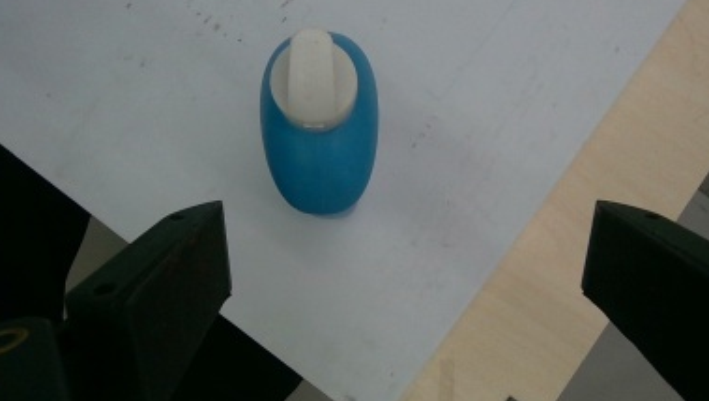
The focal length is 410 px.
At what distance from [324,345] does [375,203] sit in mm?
123

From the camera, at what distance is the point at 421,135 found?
13.46 inches

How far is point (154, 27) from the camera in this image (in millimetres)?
344

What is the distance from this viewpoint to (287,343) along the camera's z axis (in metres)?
0.33

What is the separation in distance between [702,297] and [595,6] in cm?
37.6

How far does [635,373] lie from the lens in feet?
3.30

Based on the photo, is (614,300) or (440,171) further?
(440,171)

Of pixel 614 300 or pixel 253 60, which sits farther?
pixel 253 60

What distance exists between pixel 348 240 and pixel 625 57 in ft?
0.96

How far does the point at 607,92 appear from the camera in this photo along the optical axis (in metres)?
0.35

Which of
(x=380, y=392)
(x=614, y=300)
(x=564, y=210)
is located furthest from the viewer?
(x=564, y=210)

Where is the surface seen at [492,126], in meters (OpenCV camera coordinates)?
(0.119, -0.063, 0.343)

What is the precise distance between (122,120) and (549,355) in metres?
0.41

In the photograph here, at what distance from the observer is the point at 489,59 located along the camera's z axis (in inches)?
13.63

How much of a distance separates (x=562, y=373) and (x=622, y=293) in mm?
321

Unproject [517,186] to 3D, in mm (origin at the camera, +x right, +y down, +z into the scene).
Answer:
(139, -12, 340)

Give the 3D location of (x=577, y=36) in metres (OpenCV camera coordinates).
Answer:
(0.197, -0.145, 0.349)

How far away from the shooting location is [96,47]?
34.2cm

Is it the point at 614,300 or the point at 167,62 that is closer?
the point at 614,300

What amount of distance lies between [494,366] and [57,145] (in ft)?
1.35

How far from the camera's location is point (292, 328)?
0.33m

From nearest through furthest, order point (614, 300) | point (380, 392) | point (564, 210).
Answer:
1. point (614, 300)
2. point (380, 392)
3. point (564, 210)

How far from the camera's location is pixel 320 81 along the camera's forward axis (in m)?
0.14
